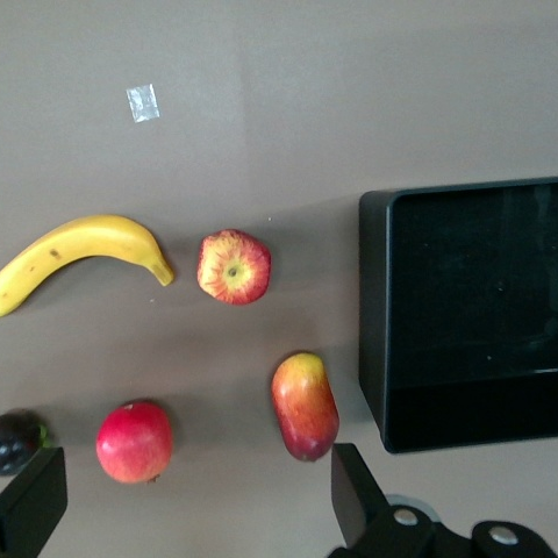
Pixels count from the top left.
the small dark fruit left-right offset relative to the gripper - 21.5cm left
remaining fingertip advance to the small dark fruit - 28.1cm
